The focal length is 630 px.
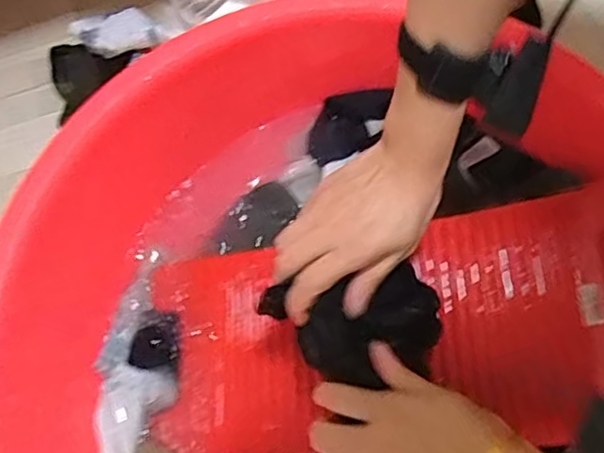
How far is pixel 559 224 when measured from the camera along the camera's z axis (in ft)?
1.611

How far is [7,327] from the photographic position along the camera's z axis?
56.4cm

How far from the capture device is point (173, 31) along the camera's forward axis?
0.729m

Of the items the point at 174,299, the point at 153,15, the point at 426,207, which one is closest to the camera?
the point at 426,207

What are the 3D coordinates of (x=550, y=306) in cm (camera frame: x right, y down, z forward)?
(19.5, 6.3, 48.1)

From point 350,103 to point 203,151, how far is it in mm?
162

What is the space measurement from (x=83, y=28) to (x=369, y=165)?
463 millimetres

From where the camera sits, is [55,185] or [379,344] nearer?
[379,344]

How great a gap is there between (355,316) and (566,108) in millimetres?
242

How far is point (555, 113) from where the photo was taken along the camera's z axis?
490mm

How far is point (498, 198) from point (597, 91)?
140mm

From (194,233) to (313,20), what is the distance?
254 mm

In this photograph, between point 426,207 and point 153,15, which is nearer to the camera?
point 426,207

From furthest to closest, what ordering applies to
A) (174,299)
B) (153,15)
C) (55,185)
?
(153,15) → (174,299) → (55,185)

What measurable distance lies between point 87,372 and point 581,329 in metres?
0.450

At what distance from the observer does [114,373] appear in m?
0.631

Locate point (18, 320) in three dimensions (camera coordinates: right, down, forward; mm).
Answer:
(-234, 76, 571)

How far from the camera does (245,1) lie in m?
0.726

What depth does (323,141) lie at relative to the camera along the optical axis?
2.167 ft

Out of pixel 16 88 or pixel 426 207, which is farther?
pixel 16 88

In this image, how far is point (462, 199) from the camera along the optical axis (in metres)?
0.599

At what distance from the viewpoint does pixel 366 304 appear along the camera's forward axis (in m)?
0.456

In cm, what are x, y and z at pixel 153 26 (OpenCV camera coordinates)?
(-17.1, -23.3, 73.7)
